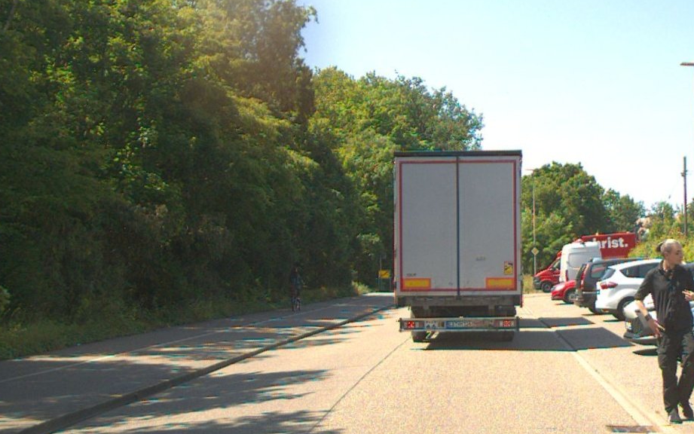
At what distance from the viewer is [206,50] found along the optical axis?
4739cm

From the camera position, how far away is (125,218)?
35728 mm

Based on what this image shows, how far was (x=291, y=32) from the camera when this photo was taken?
6634 centimetres

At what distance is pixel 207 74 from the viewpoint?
46326 millimetres

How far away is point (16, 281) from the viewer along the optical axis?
2798 centimetres

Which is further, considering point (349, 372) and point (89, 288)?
point (89, 288)

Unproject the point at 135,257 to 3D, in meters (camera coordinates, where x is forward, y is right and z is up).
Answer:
(38.33, -6.45, -1.19)

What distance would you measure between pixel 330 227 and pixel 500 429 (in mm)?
57777

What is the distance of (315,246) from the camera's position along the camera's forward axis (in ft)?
222

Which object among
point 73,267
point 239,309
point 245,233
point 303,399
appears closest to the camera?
point 303,399

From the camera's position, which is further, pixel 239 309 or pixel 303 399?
pixel 239 309

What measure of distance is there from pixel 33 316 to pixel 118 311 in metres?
4.61

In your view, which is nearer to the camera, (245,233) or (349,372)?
(349,372)

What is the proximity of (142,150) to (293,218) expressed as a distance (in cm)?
1565

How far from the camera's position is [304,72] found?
241 feet

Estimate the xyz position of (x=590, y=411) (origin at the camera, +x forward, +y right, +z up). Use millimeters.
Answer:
(13633, 2772, -2108)

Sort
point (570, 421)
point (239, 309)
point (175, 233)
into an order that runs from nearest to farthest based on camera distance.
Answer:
point (570, 421) < point (175, 233) < point (239, 309)

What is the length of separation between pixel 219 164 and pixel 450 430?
3041 cm

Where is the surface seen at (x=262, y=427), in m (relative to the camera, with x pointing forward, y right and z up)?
(12.68, -0.87, -2.08)

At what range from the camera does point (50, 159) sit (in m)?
29.9

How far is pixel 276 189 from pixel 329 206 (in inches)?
597

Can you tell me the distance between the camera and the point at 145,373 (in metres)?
20.5

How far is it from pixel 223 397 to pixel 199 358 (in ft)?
25.4
